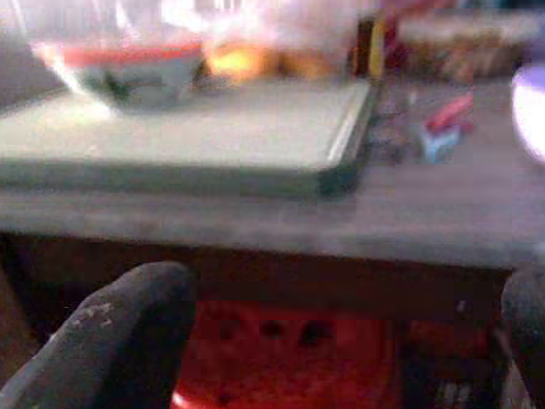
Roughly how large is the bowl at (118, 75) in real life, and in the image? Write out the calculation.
Actual size ≈ 12.3 cm
Edges: (60, 77), (196, 74)
Size in pixels = sqrt((196 - 60)^2 + (77 - 74)^2) = 136 px
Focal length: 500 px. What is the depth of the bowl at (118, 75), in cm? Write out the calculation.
Distance from the camera = focal length * actual size / size in pixels = 500 * 12.3 / 136 = 45.2 cm
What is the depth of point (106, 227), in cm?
33.6
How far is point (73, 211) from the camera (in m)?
0.341
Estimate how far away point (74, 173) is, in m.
0.367
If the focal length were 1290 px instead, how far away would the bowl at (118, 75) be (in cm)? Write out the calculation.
Distance from the camera = focal length * actual size / size in pixels = 1290 * 12.3 / 136 = 116.7 cm
